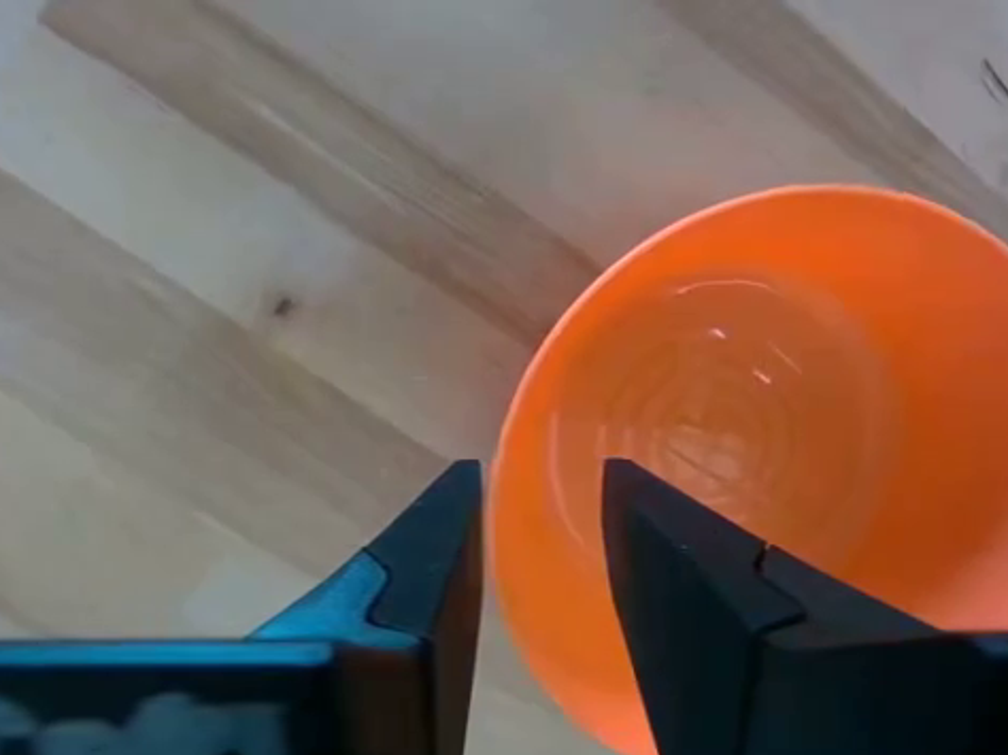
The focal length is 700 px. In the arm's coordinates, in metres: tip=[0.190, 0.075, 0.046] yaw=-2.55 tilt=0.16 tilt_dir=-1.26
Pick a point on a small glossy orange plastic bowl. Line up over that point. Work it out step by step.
Small glossy orange plastic bowl: pixel (815, 445)
Going straight down, the gripper lands at: (529, 415)
Offset right in the image: about 0.071 m
Offset up in the image: about -0.009 m
Image right, in the arm's axes = (cos(yaw), sin(yaw)) = (cos(-2.55), sin(-2.55)) = (-0.830, -0.558)
Image up, in the arm's axes = (-sin(yaw), cos(yaw)) = (0.558, -0.830)
Move = offset right * image right + offset up * image up = 0.071 * (-0.830, -0.558) + (-0.009) * (0.558, -0.830) = (-0.064, -0.032) m
Goal = tip + move = (0.190, 0.075) + (-0.064, -0.032) = (0.126, 0.043) m
Length of the move = sqrt((-0.064)^2 + (-0.032)^2) = 0.072 m
Lined up before moving (within 0.02 m)? 0.072 >= 0.02, so no
